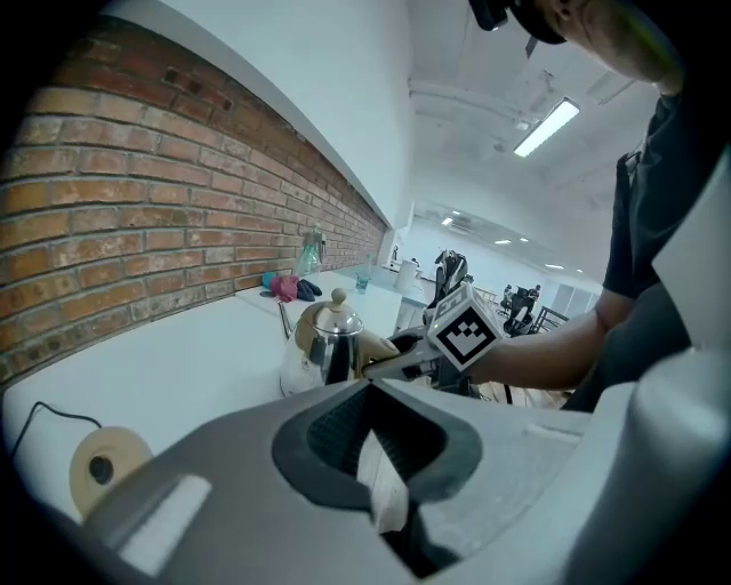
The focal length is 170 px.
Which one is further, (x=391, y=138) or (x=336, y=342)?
(x=391, y=138)

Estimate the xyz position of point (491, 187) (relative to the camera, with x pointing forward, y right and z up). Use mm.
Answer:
(2367, 2116, 1811)

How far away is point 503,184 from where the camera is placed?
2.248 metres

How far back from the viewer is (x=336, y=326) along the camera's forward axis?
0.246m

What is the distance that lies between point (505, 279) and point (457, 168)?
3.572 metres

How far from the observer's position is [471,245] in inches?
182.09

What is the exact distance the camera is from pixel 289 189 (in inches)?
26.37

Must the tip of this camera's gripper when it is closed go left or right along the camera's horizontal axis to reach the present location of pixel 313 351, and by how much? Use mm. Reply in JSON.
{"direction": "left", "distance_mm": 90}

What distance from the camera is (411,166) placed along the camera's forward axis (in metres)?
2.727

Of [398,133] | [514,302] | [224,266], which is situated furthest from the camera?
[514,302]

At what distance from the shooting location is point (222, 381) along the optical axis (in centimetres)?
25.4

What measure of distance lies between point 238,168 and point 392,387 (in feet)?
2.317

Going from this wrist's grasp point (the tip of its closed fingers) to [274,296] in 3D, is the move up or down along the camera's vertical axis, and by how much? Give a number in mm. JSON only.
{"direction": "up", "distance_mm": 35}

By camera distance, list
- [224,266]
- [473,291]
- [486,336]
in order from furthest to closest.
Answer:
[224,266] → [473,291] → [486,336]

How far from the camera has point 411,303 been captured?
1.226 meters

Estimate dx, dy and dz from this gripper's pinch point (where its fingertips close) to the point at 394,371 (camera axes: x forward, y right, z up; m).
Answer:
(0.119, 0.027, -0.059)

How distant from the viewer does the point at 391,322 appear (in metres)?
0.727

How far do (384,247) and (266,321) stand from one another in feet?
9.825

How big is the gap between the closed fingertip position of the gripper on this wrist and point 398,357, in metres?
0.135

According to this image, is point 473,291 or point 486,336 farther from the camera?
point 473,291

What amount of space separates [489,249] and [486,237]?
15.18 inches

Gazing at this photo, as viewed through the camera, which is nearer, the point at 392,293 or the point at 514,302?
the point at 392,293

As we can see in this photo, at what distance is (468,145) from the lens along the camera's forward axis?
84.88 inches

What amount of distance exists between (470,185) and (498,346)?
11.197ft

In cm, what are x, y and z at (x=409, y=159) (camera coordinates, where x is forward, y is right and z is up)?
(231.5, 62.8, 211.0)

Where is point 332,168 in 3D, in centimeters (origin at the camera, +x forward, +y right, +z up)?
(90.8, -22.5, 75.2)

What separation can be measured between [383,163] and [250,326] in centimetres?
158.3
